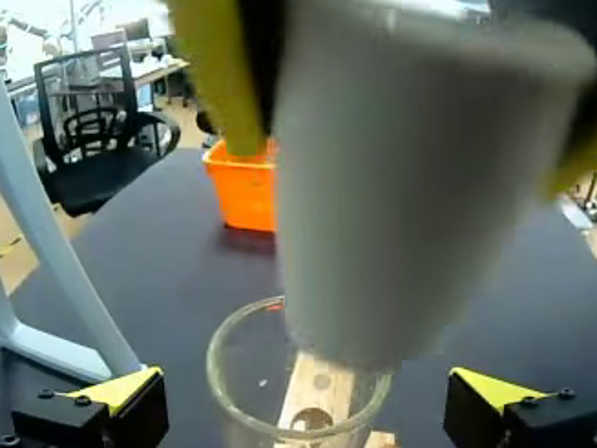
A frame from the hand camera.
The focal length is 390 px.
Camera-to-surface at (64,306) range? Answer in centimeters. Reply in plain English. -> From where the picture was taken, the surface at (64,306) is about 33.0 cm away.
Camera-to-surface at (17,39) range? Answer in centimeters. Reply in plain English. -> From where the picture was taken, the surface at (17,39) is about 194.8 cm away.
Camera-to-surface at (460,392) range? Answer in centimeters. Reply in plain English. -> From where the picture was taken, the surface at (460,392) is about 10.2 cm away.
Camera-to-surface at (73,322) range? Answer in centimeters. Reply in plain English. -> From where the picture was taken, the surface at (73,322) is about 31.3 cm away.
